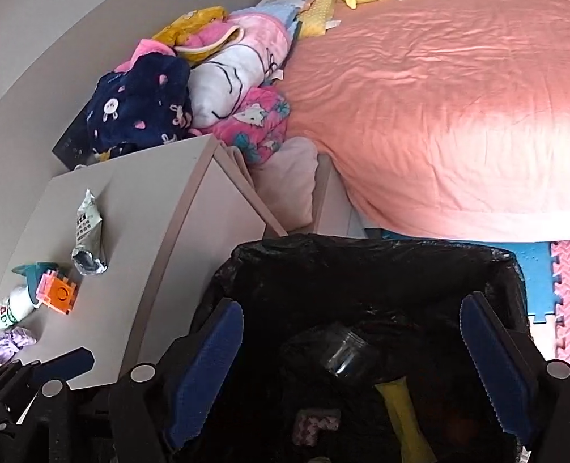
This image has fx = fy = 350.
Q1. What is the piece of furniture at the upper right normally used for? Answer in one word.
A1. Sleeping

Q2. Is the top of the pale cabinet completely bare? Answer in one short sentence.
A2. No, there are several things on it.

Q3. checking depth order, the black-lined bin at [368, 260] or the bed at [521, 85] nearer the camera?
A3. The closer one is the black-lined bin.

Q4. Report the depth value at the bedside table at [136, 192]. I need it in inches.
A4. That's 16.4 inches.

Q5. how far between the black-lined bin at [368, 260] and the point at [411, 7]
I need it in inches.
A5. Approximately 42.7 inches.

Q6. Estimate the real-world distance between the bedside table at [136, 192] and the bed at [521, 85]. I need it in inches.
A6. About 31.5 inches.

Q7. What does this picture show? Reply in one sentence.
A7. A gripper is held over a bin with a black liner and a few bits of trash in it, beside a pale cabinet with small items on top and a bed with a pinkish-orange sheet.

